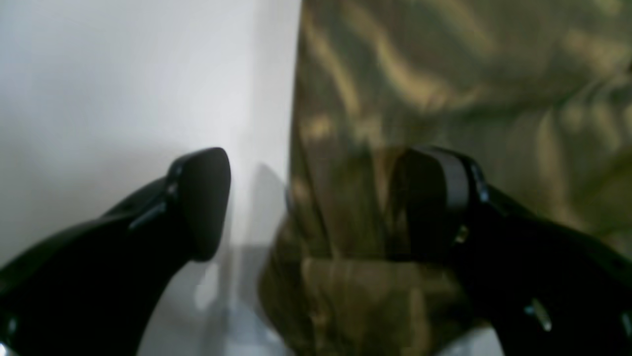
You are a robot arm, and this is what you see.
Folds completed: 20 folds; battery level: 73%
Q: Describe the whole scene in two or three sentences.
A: A crumpled, dark brownish cloth with paler streaks lies on a plain, light surface. Two black gripper fingers reach in from the lower left and lower right, and the picture is rather blurry.
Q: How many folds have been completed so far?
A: 20 folds have been completed.
Q: Taking 20 cm as the threshold, is point column 194, row 282 beyond it from the camera?
A: No
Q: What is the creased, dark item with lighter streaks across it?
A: A piece of cloth
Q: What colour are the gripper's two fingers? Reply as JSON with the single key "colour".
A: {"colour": "black"}
Q: Say the depth of the cloth @ column 444, row 74. Answer in cm.
A: ~11.5 cm
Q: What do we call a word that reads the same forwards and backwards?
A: A palindrome
Q: Please give distance of point column 586, row 45 from the cloth @ column 444, row 74. Answer in cm.
A: ~5.7 cm
